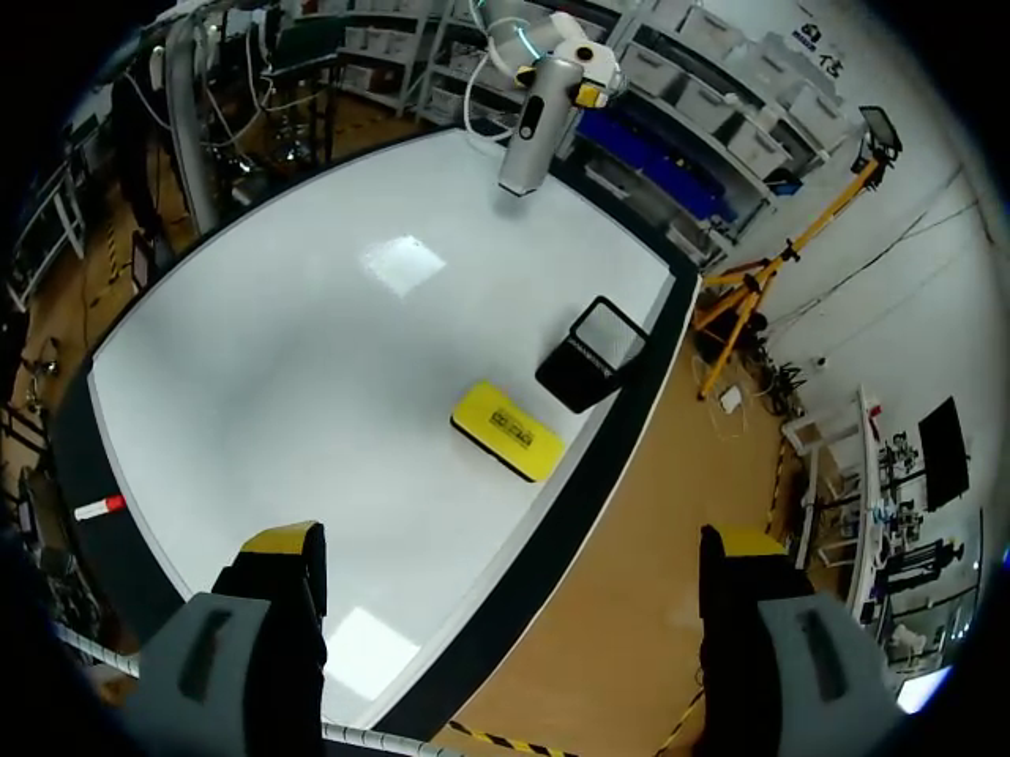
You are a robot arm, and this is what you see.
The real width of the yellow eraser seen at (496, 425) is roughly 5.2 cm.
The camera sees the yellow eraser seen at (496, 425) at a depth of 31.7 cm.
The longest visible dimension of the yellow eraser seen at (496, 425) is 10.7 cm.
